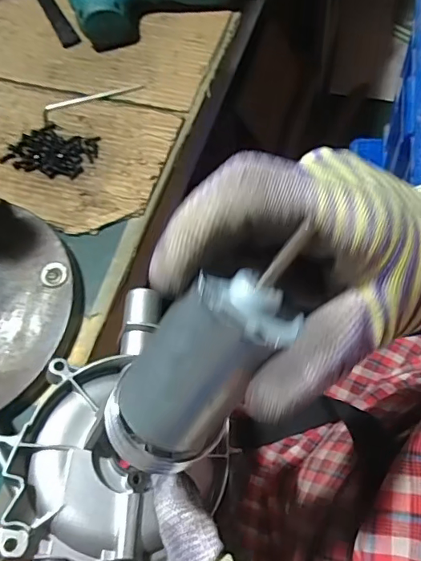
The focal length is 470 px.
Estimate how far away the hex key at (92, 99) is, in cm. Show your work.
Edges: (43, 117), (141, 85)
True span ≈ 10.1 cm
Span in the image = sqrt((141 - 43)^2 + (117 - 85)^2) = 103 px
Distance from the camera = focal length * true span / span in the image = 470 * 10.1 / 103 = 46.1 cm
